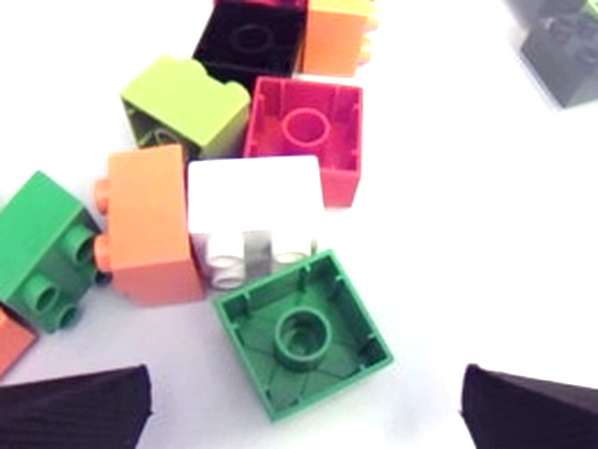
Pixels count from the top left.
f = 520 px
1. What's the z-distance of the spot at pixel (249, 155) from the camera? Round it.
5 inches
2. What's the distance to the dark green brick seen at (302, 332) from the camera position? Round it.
5 inches
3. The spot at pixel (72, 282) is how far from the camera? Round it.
5 inches
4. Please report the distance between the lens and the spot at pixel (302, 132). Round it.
6 inches
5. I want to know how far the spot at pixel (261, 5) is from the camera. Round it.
6 inches
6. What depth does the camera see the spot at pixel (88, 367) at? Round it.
5 inches
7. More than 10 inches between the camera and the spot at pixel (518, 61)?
no
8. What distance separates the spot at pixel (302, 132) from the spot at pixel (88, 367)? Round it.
4 inches
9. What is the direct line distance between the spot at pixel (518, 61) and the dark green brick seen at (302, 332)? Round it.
6 inches
